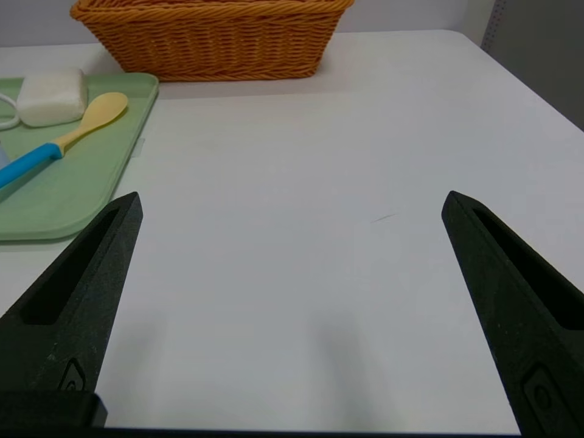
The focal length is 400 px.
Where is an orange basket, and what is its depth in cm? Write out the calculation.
Position in the image: (184, 40)
Endpoints: (100, 40), (328, 40)
Apparent size = 328 - 100 = 228 px
Physical size ~ 24.1 cm
Depth = focal length * physical size / apparent size = 400 * 24.1 / 228 = 42.3 cm
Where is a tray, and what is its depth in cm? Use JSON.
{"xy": [47, 205], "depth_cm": 29.3}
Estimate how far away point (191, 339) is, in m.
0.208
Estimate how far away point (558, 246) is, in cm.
24.8
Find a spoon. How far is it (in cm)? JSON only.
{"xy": [109, 105], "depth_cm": 38.8}
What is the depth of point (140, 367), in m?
0.197
